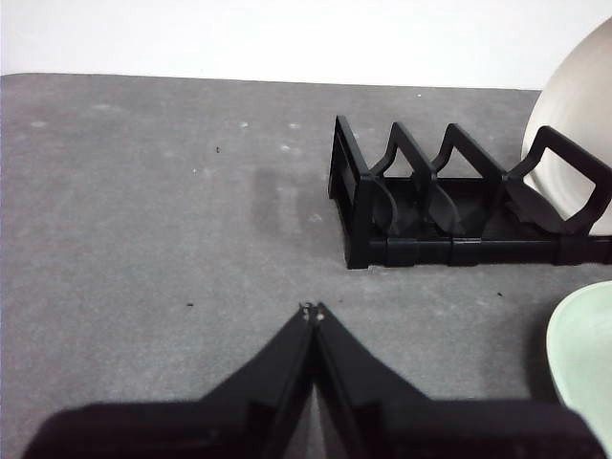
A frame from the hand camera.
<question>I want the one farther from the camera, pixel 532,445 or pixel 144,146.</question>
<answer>pixel 144,146</answer>
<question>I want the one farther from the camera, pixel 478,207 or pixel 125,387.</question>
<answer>pixel 478,207</answer>
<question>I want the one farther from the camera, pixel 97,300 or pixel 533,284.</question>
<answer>pixel 533,284</answer>
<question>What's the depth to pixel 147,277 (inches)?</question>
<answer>about 12.0in</answer>
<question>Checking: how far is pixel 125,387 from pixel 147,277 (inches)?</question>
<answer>about 3.5in</answer>
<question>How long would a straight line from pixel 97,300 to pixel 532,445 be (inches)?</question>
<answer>about 11.3in</answer>
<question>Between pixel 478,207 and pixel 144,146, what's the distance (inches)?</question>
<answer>about 13.8in</answer>
